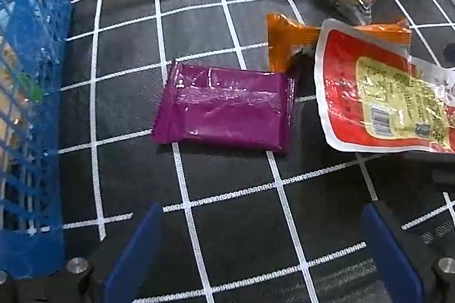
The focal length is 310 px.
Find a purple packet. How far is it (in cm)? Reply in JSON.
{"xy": [224, 110], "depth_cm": 17.2}
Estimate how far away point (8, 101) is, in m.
0.104
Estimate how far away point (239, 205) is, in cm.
15.7
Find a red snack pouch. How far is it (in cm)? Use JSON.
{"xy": [396, 96], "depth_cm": 17.5}
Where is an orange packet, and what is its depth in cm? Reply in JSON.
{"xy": [296, 37], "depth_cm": 17.5}
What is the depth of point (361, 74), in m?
0.173
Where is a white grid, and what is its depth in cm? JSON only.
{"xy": [246, 284], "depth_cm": 13.9}
